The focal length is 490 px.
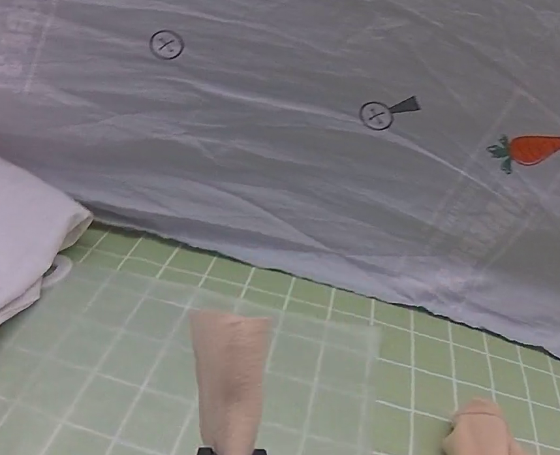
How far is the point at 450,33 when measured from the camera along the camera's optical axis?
14.18 inches

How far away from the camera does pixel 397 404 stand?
333 millimetres

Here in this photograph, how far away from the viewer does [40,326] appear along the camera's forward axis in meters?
0.338

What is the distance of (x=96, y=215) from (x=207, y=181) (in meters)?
0.116

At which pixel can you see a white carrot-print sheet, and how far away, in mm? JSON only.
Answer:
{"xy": [296, 99], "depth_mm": 413}

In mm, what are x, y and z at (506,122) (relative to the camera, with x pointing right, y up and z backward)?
(195, 100, -385)

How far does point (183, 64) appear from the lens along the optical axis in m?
0.405

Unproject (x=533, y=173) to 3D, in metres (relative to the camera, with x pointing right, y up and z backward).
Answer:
(0.227, 0.060, -0.398)

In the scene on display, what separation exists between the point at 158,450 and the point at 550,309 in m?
0.396

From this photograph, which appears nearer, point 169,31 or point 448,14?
point 448,14

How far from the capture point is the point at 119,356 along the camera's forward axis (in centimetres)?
32.7

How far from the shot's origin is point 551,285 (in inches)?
17.06

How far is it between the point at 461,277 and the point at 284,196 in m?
0.186

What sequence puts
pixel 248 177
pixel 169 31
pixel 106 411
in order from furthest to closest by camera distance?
pixel 248 177 → pixel 169 31 → pixel 106 411

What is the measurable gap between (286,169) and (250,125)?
0.168 ft

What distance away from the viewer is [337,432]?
0.302 m

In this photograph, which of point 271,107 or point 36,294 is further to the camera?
point 271,107

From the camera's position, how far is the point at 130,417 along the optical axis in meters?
0.283
